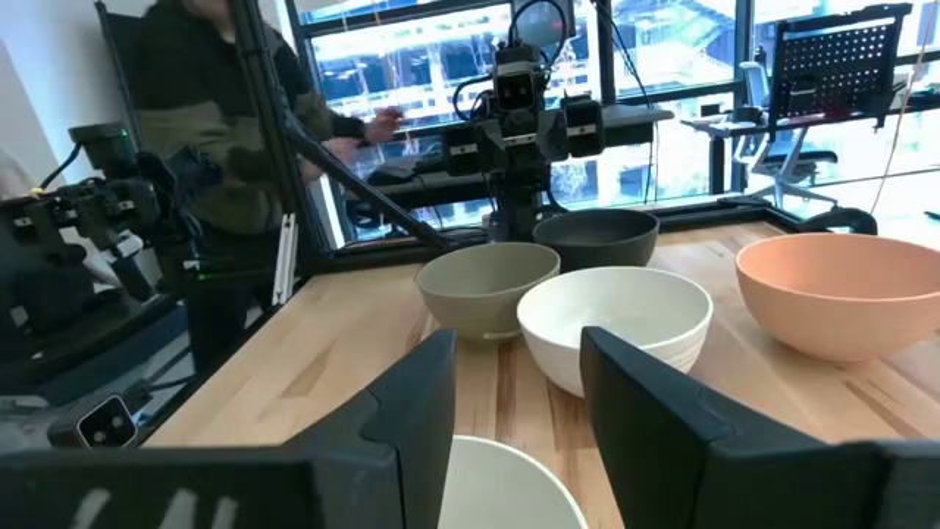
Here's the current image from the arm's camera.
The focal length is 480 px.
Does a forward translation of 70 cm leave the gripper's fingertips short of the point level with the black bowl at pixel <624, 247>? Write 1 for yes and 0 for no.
0
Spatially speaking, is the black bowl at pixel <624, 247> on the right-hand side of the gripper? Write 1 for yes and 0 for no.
1
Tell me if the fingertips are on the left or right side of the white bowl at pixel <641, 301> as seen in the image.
left
